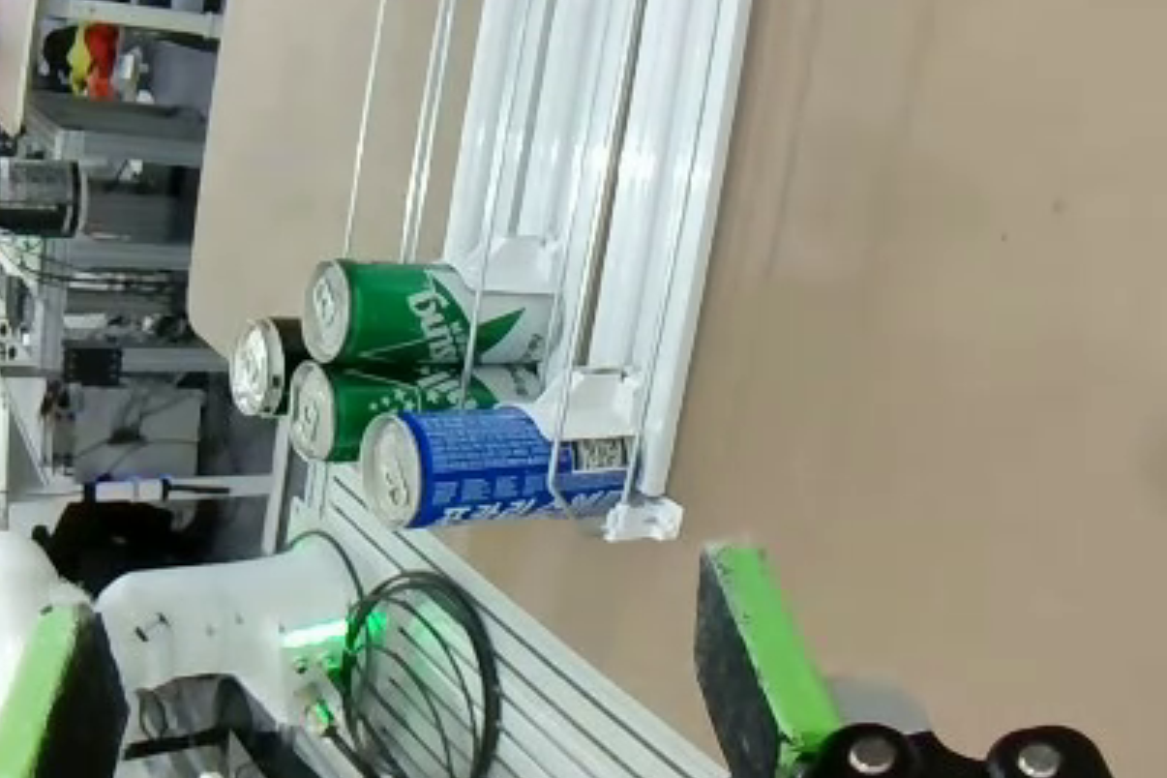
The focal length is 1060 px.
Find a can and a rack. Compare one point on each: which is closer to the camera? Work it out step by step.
Can: pixel (436, 468), depth ≈ 44.9 cm
Rack: pixel (579, 42), depth ≈ 57.3 cm
Compare the depths: 44.9 < 57.3
Closer: can
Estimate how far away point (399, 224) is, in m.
0.737
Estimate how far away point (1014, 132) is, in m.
0.368
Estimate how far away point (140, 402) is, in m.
3.456
